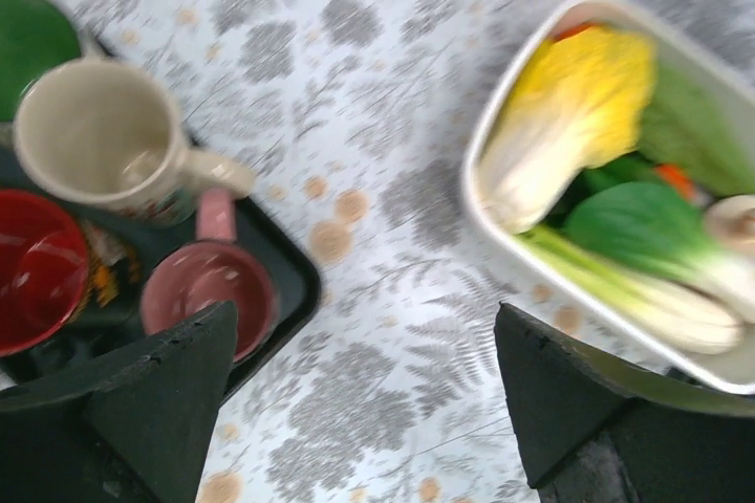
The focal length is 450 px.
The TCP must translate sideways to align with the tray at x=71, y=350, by 23.9 centimetres left.
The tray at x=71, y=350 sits 36.2 centimetres from the camera.
